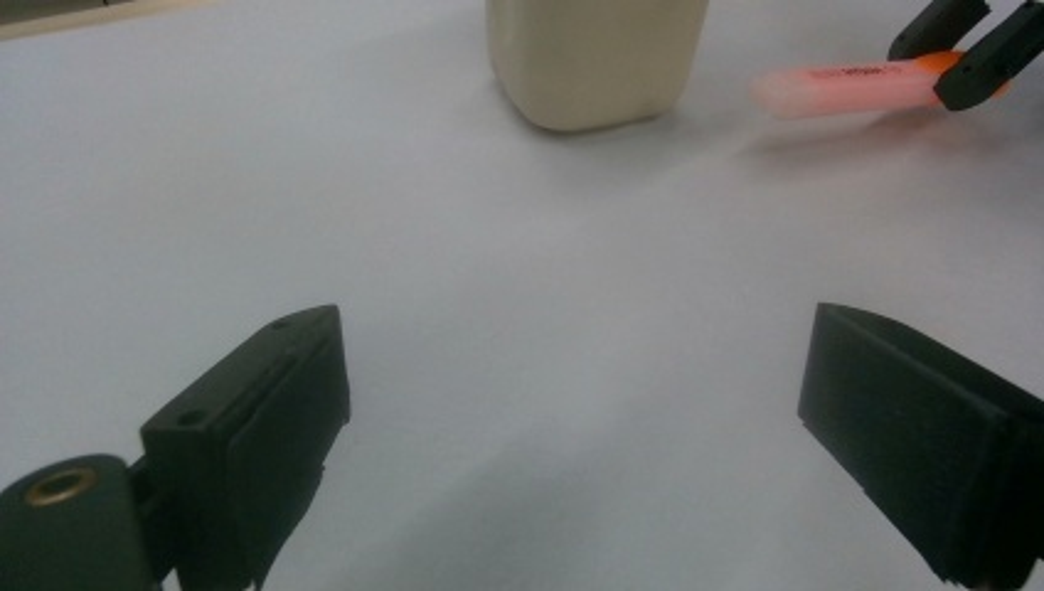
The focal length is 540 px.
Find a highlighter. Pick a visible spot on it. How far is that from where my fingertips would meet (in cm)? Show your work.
Where the fingertips would meet: pixel (568, 331), depth ~ 11.4 cm
Highlighter: pixel (890, 84), depth ~ 22.1 cm
Forward = object depth - fingertip depth = 22.1 - 11.4 = 10.7 cm
Right of the fingertips ~ 14.4 cm
Down from the fingertips ~ -9.6 cm
Total distance = sqrt(forward**2 + right**2 + down**2) = sqrt(10.7**2 + 14.4**2 + (-9.6)**2) = 20.3 cm
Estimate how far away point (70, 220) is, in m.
0.201
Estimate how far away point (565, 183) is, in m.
0.223
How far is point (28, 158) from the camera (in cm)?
22.5
